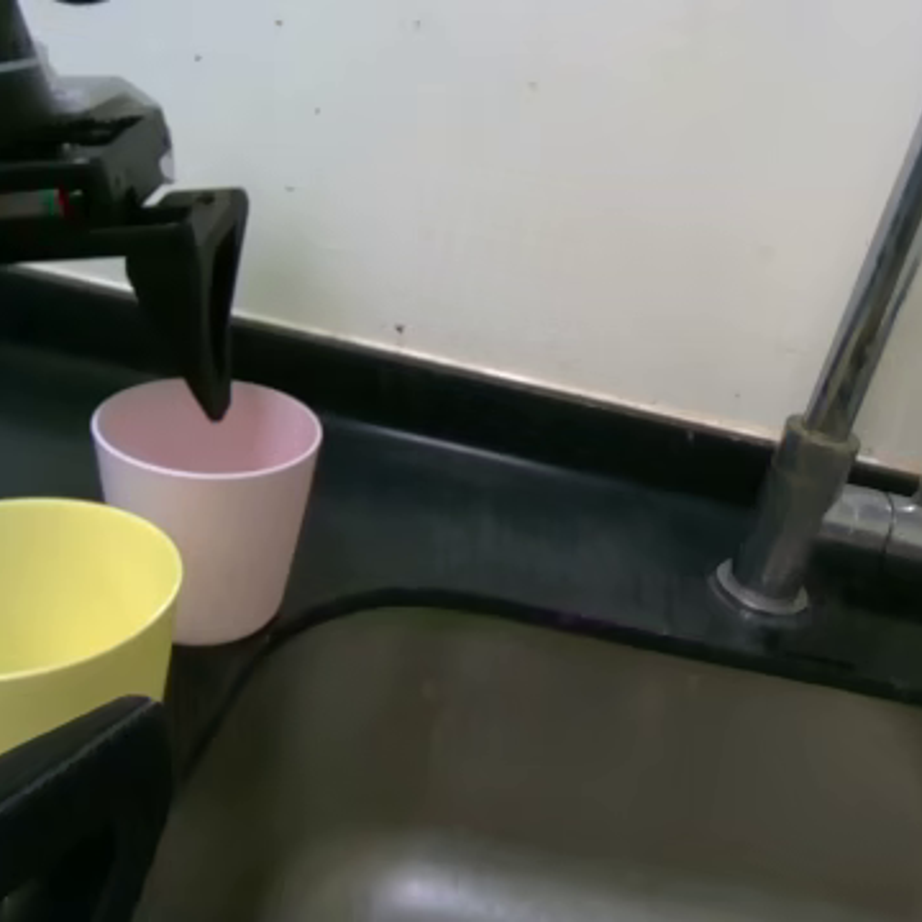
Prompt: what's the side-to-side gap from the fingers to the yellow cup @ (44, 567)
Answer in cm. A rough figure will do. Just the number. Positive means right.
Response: -17

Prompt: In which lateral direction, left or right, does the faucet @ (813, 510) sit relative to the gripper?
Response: right

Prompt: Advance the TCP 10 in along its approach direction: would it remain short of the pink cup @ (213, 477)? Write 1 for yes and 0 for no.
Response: 0

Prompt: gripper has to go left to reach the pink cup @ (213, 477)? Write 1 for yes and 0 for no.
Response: 1

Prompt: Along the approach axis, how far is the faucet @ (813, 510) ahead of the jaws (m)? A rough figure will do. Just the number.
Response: 0.27

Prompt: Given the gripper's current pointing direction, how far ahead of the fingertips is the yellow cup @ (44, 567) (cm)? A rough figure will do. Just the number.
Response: 12

